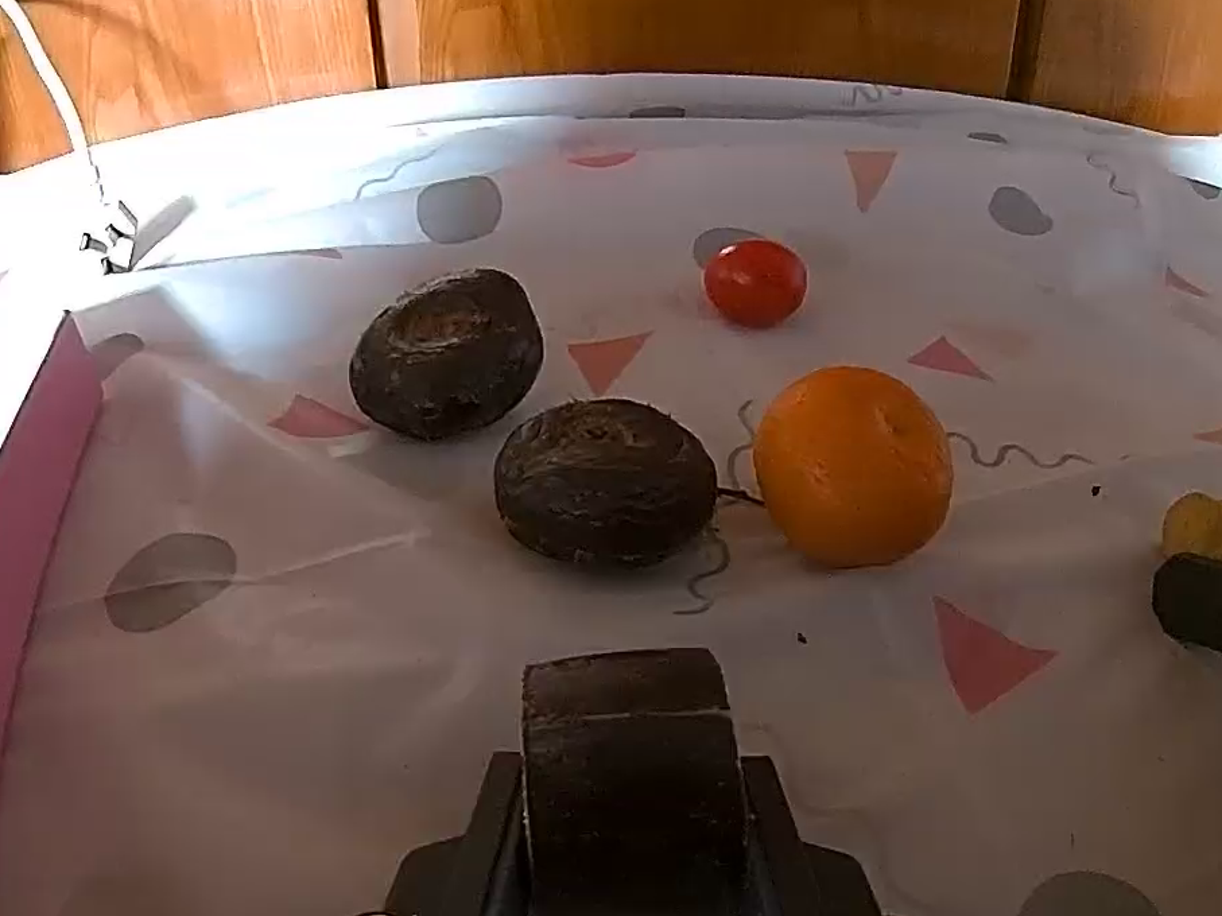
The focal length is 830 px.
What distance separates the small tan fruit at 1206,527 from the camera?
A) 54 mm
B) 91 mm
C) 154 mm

C

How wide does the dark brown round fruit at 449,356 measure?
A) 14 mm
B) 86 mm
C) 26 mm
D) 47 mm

D

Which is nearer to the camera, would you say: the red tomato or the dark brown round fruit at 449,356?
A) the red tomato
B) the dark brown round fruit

B

